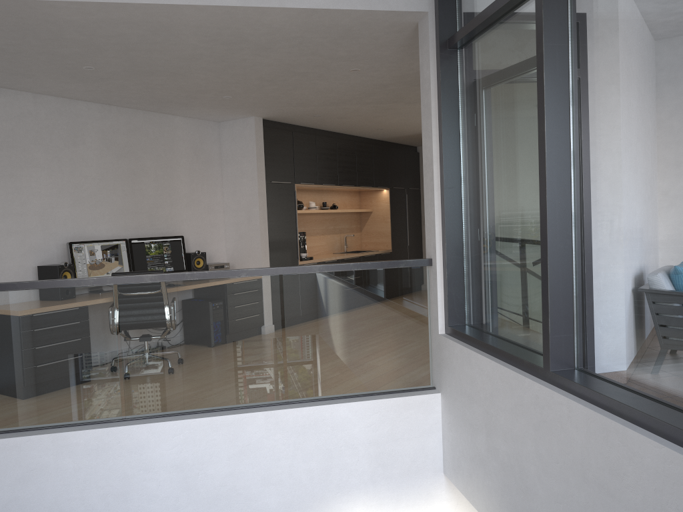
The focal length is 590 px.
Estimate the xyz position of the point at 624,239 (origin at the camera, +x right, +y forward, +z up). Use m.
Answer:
(1.11, 2.33, 0.06)

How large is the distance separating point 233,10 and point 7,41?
166cm

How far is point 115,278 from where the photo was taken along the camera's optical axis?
11.8ft

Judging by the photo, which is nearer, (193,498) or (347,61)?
(193,498)

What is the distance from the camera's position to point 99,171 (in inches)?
242

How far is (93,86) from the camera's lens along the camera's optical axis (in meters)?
5.40

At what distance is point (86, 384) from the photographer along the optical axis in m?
3.61

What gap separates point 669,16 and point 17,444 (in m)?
3.85

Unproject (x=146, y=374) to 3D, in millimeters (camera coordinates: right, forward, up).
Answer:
(-1211, 3672, -735)

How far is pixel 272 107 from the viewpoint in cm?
671

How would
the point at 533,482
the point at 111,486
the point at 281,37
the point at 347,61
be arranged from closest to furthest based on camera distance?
the point at 533,482 → the point at 111,486 → the point at 281,37 → the point at 347,61

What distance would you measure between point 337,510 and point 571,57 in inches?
119

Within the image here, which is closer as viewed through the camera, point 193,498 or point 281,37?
point 193,498

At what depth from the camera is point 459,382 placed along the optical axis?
3.62 metres

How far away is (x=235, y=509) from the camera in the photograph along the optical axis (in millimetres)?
3724

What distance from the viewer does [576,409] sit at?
2.41 meters

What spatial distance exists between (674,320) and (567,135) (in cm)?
96

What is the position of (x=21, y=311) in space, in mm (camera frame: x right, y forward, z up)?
(-1903, 3512, -327)

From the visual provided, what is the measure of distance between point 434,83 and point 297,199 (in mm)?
5247

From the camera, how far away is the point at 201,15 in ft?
12.2

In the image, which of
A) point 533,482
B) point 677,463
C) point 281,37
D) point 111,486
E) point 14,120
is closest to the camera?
point 677,463

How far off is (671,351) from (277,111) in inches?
222

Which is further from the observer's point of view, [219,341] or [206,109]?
[206,109]
